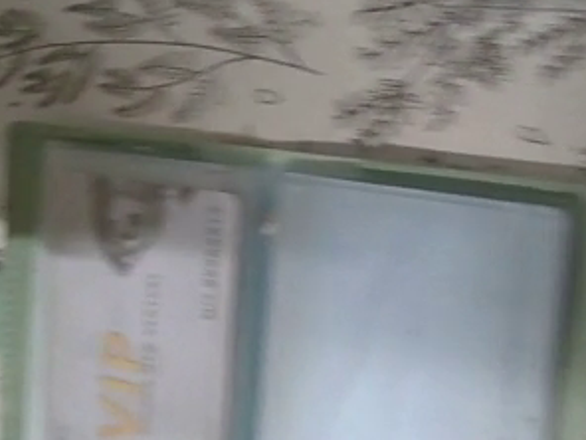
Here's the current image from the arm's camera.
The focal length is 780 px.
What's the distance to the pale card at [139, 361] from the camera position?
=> Approximately 18.9 cm.
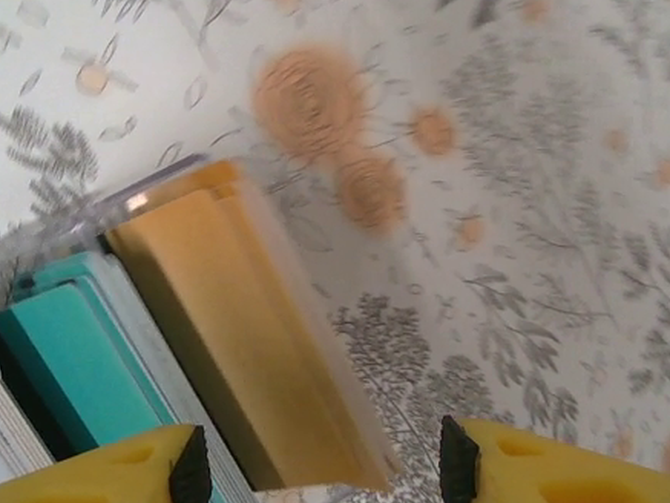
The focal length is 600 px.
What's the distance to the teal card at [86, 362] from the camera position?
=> Approximately 14.2 cm.
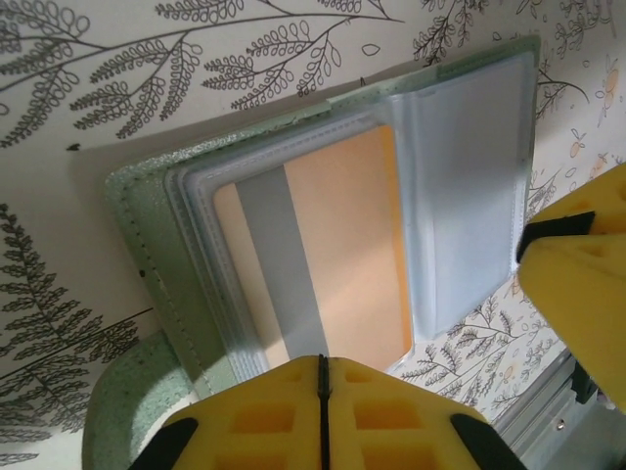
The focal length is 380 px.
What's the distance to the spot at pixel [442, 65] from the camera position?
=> Approximately 12.4 cm.
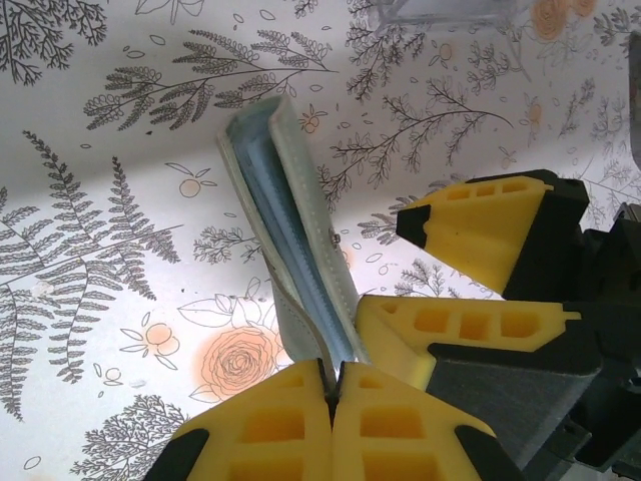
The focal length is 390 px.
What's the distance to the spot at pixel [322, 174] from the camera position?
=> Approximately 19.7 cm.
